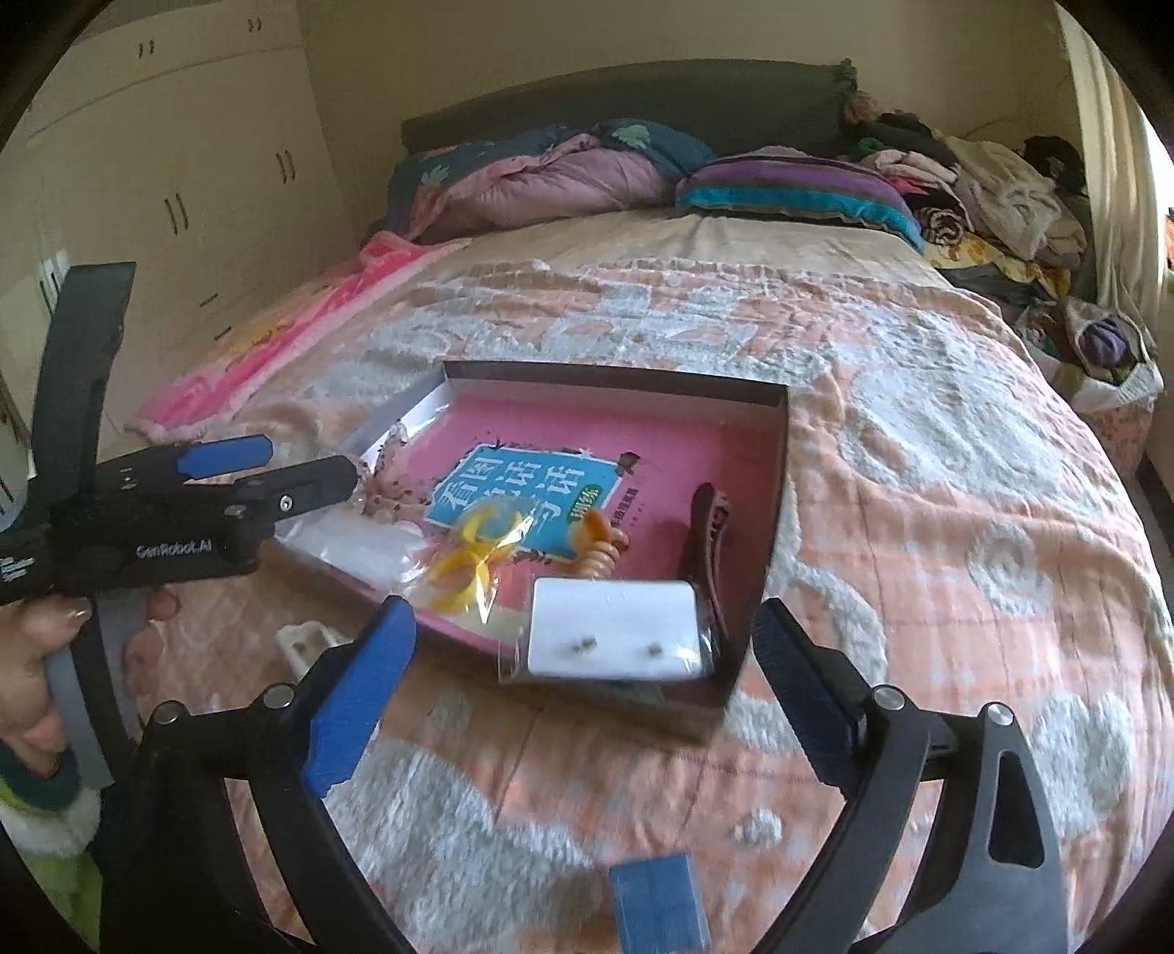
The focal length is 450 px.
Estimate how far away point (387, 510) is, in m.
0.264
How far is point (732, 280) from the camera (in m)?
0.543
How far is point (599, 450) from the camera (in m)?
0.311
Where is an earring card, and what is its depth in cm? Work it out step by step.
Position in the image: (613, 624)
Edges: (527, 628), (700, 633)
Size in the image = sqrt((700 - 527)^2 + (633 - 628)^2) = 173 px
Physical size ≈ 6.5 cm
Distance = focal length * physical size / size in the image = 450 * 6.5 / 173 = 16.9 cm
